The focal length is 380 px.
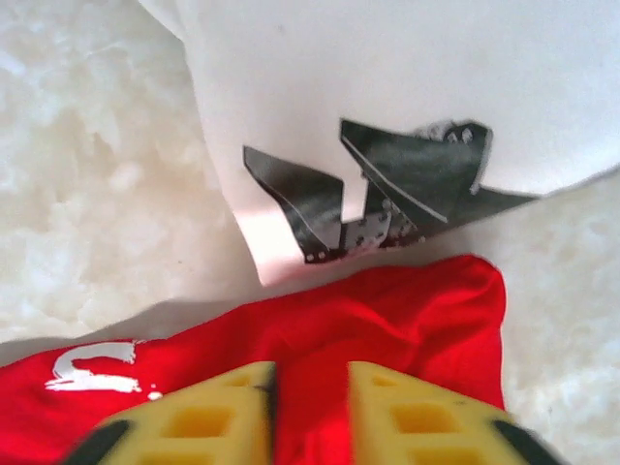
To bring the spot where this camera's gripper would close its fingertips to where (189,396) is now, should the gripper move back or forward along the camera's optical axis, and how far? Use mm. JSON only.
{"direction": "back", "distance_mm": 20}

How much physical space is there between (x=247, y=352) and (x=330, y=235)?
7.7cm

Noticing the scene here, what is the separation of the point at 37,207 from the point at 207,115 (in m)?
0.13

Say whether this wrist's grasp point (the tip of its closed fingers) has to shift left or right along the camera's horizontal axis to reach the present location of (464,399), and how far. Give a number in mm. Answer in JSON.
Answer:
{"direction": "right", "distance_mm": 28}

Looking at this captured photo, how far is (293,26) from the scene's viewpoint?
4.51 inches

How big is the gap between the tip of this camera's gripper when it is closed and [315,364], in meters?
0.09

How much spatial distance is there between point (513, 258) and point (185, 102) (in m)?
0.19

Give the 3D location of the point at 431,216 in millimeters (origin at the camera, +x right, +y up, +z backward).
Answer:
(44, 7, -139)

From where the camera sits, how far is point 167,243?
0.20 meters

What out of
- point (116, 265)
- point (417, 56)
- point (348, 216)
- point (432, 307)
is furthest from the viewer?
point (116, 265)

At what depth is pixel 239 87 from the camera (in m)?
0.12

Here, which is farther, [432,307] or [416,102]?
[432,307]

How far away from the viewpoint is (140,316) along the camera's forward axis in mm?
203

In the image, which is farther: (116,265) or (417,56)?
(116,265)

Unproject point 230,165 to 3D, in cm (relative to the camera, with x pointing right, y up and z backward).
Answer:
(-2.7, 2.4, -12.7)

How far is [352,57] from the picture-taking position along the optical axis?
0.12 meters

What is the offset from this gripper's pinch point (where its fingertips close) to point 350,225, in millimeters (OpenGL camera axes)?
(14, 39, -46)

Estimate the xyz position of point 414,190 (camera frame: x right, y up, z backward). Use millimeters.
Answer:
(36, 16, -130)

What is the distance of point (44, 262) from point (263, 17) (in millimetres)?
172

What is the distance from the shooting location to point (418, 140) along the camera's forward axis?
122mm

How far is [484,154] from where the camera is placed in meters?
0.12

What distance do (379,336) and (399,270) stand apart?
0.116ft

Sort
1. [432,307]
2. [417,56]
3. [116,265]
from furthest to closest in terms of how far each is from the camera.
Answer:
[116,265] → [432,307] → [417,56]

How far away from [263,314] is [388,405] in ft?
0.41

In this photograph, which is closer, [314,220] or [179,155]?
[314,220]

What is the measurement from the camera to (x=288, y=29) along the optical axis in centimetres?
11.5

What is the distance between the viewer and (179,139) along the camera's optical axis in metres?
0.20
